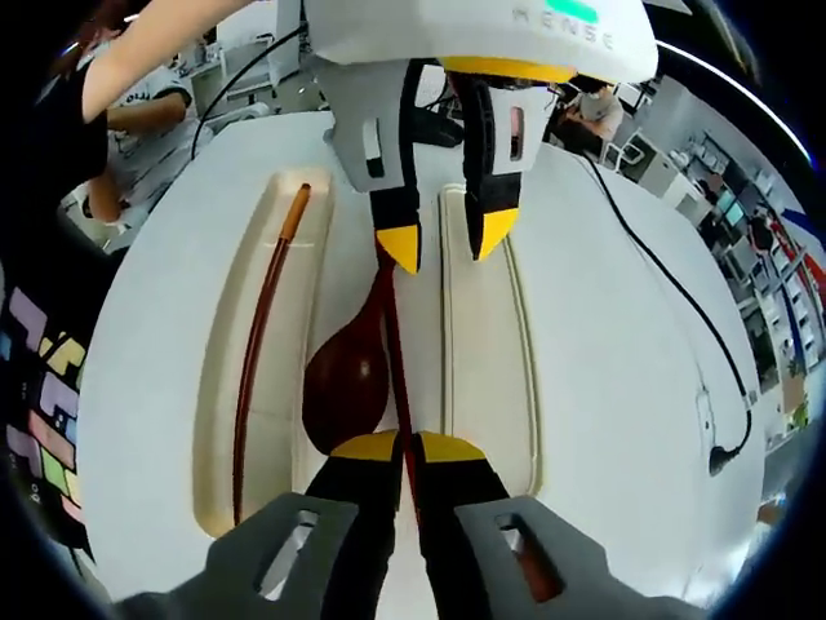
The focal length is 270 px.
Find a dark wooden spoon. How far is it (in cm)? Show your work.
Pixel: (345, 375)
Opposite edges: (317, 353), (385, 356)
Apparent size = sqrt((385 - 317)^2 + (356 - 353)^2) = 68 px
True size: about 3.3 cm
Depth = focal length * true size / apparent size = 270 * 3.3 / 68 = 13.1 cm
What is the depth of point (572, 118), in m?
1.27
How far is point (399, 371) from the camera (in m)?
0.14
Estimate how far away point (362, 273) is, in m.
0.17
